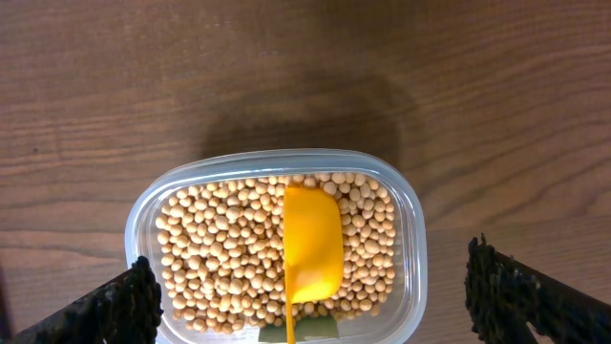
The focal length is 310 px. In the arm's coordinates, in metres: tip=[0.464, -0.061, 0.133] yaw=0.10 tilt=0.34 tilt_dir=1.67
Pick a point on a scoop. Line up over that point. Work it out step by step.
Scoop: pixel (312, 223)
Spot straight below the gripper: (302, 225)
Gap right in the picture ≈ 0.005 m
Gap up in the picture ≈ 0.000 m
Picture right, in the arm's axes = (cos(yaw), sin(yaw)) = (cos(0.10), sin(0.10)) = (0.995, 0.100)
Picture up, in the arm's axes = (-sin(yaw), cos(yaw)) = (-0.100, 0.995)
Move = gap right · picture right + gap up · picture up = 0.005 · (0.995, 0.100) + 0.000 · (-0.100, 0.995) = (0.005, 0.001) m
Target = tip + move = (0.464, -0.061) + (0.005, 0.001) = (0.469, -0.060) m
Length of the move = √(0.005² + 0.001²) = 0.005 m
Lined up before moving (within 0.02 m)? 0.005 < 0.02, so yes
